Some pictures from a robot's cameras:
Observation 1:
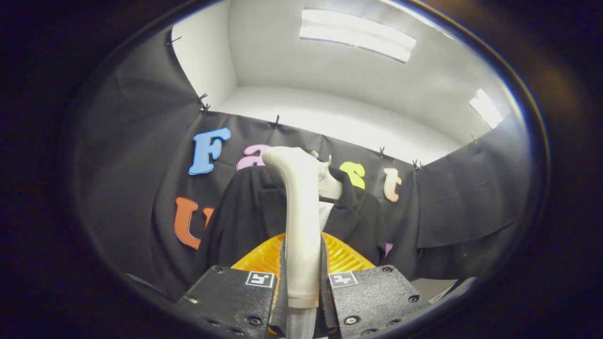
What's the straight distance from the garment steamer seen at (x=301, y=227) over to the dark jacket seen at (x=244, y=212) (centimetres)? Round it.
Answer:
20 centimetres
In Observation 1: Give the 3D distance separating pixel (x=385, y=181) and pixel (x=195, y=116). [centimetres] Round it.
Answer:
139 centimetres
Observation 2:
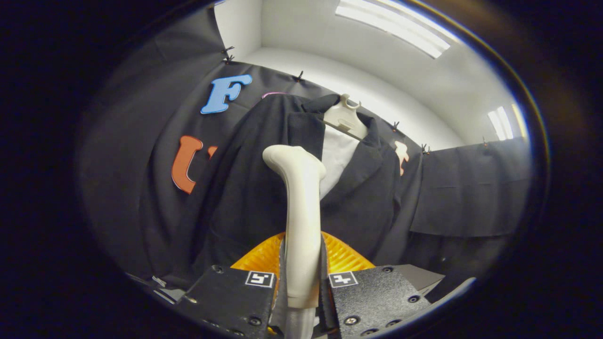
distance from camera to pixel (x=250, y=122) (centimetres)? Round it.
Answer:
26 centimetres
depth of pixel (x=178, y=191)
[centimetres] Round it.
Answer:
57 centimetres
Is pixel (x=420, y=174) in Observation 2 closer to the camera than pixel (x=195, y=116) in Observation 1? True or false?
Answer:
False
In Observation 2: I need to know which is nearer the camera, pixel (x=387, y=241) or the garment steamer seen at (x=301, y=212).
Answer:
The garment steamer seen at (x=301, y=212)
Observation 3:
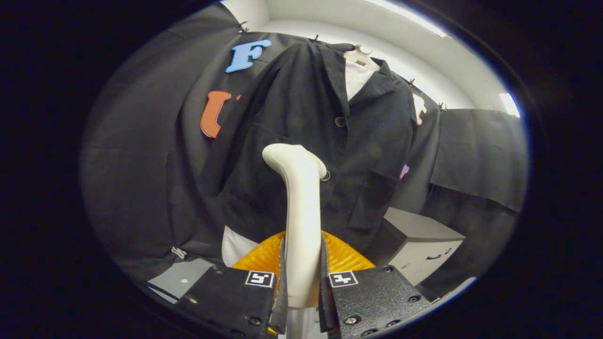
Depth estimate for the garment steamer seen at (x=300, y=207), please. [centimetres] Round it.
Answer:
13 centimetres
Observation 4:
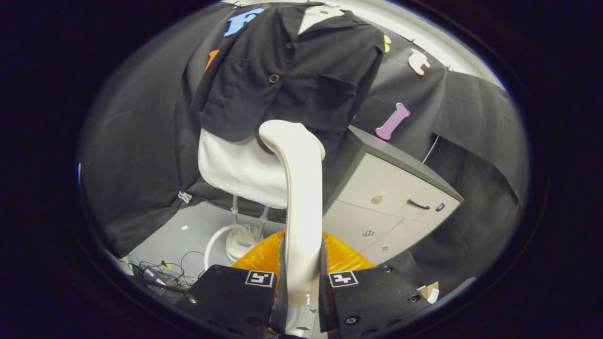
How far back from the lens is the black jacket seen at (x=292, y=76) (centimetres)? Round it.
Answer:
27 centimetres
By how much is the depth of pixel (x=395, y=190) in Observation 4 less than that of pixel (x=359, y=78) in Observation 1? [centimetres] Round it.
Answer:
106 centimetres
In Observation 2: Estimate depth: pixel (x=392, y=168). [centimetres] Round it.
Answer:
35 centimetres
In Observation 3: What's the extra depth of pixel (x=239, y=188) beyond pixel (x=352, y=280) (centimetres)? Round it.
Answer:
21 centimetres
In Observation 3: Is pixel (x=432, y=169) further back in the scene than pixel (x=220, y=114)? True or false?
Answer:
True
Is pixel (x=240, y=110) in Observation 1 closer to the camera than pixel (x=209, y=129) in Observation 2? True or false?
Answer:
False
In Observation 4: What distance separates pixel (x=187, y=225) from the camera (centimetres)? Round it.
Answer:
85 centimetres
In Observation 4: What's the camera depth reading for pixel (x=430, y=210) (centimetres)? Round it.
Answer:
37 centimetres
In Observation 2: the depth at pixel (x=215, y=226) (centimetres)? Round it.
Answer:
20 centimetres
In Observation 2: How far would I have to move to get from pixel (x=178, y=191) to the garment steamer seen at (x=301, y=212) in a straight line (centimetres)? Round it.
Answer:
77 centimetres
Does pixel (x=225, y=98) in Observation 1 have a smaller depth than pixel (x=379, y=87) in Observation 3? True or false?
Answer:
False
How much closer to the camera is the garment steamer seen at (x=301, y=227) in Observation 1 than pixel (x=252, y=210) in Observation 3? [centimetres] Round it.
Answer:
15 centimetres
